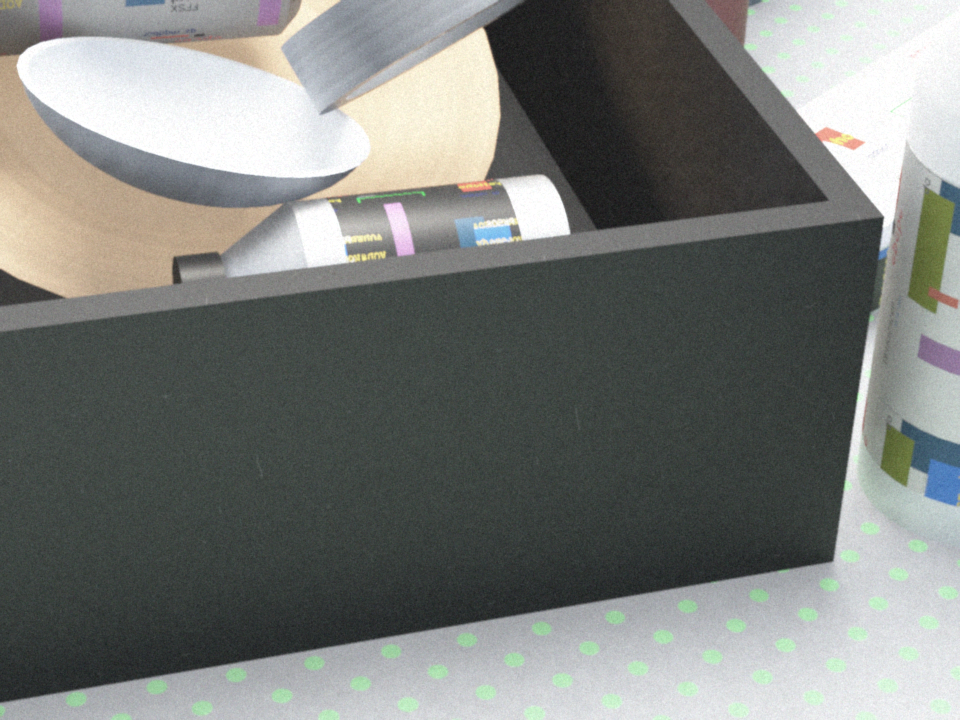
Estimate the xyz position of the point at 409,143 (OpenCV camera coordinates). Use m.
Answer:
(-0.025, -0.077, 0.761)

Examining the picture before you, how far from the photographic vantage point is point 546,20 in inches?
32.22

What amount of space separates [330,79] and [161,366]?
152 millimetres

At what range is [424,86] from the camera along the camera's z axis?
777 millimetres

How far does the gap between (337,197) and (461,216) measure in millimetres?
39

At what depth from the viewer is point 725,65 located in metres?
0.646

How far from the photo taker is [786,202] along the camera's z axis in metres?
0.611

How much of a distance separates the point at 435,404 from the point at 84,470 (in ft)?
0.305

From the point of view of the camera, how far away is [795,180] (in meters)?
0.602

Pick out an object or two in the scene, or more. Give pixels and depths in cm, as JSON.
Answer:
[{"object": "bowl", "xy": [188, 122], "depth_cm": 71.1}]

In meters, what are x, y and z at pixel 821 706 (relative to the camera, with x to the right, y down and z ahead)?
(0.094, 0.095, 0.591)

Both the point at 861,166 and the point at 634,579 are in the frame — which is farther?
the point at 861,166

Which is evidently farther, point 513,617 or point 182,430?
point 513,617

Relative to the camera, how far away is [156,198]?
0.729 meters

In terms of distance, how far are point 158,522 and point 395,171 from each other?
223 mm

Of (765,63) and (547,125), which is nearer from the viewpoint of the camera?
(547,125)

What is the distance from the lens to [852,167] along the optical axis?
2.524 feet

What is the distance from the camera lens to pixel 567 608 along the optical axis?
623mm
